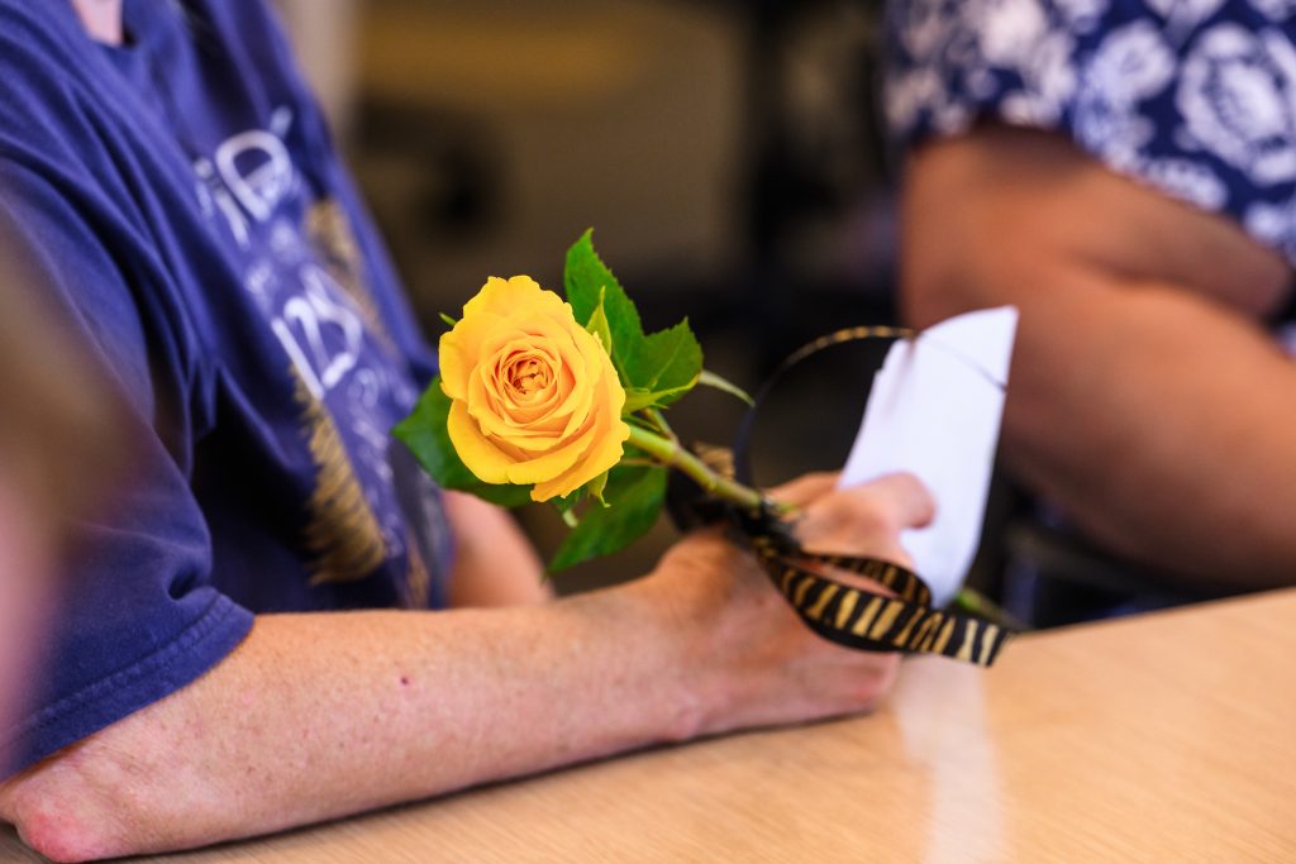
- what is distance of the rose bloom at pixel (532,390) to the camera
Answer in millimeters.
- The rose bloom at pixel (532,390) sits about 887 millimeters away.
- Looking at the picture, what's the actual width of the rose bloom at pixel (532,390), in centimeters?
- roughly 8.0 centimeters
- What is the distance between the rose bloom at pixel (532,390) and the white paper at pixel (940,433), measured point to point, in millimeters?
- That's roughly 257 millimeters.
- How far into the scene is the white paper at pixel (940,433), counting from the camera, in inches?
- Roughly 42.5 inches from the viewpoint.
